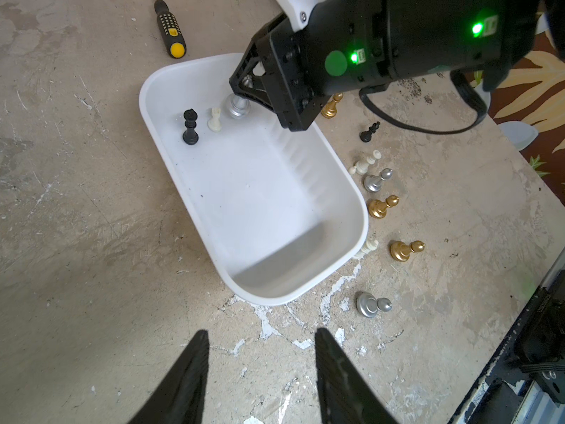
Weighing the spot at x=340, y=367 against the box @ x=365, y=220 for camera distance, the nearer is the spot at x=340, y=367.
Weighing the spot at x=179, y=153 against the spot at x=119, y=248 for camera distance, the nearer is the spot at x=119, y=248.
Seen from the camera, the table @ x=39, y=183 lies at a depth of 21.5 centimeters.
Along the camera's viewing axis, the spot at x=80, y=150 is 23.7 centimeters out.
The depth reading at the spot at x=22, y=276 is 18.9 centimeters.
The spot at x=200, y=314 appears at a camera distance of 22.6 centimeters.
